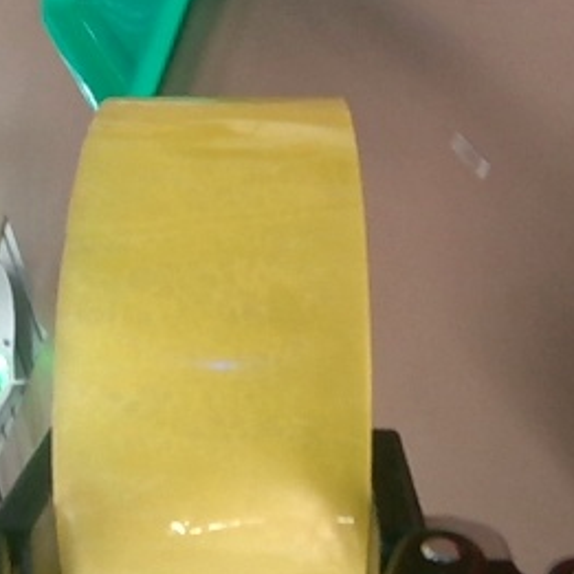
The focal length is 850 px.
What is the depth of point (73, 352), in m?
0.129
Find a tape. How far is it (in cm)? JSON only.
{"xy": [214, 348], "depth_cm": 12.9}
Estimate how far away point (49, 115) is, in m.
0.927
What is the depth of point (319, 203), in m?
0.140
